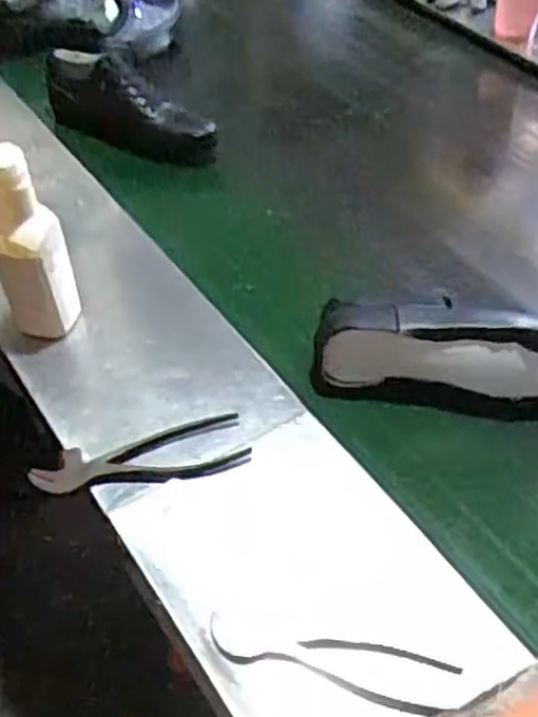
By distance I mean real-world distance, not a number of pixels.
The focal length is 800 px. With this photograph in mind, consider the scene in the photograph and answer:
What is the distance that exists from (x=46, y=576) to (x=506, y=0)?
48.23 inches

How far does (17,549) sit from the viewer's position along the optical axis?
47.30 inches

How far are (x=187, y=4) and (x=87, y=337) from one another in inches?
50.86

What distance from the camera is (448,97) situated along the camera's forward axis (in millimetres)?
1376

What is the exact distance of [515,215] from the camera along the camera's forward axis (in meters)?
1.165

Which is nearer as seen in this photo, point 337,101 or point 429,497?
point 429,497

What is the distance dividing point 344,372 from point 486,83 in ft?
2.513

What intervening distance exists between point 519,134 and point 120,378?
808 millimetres

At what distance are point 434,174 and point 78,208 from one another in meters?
0.526

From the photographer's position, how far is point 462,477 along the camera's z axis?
779mm

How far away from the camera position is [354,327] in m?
0.812

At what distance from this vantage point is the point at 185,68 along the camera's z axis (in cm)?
147.1

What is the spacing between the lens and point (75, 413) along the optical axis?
2.614ft

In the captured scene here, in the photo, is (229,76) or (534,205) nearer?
(534,205)

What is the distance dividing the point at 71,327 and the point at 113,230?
18.2 centimetres

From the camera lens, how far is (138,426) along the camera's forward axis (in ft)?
2.572

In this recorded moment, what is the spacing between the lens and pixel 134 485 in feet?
2.387

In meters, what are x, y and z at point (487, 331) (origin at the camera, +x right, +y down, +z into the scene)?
(0.216, -0.026, 0.790)

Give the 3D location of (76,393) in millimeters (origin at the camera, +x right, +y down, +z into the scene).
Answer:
(-198, 37, 820)

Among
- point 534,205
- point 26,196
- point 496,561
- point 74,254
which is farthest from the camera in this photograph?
point 534,205

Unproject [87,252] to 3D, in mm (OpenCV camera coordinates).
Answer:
(-216, -125, 959)

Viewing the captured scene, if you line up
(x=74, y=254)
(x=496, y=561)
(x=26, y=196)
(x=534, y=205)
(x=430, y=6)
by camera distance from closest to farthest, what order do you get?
(x=496, y=561), (x=26, y=196), (x=74, y=254), (x=534, y=205), (x=430, y=6)

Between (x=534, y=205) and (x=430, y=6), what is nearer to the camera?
(x=534, y=205)
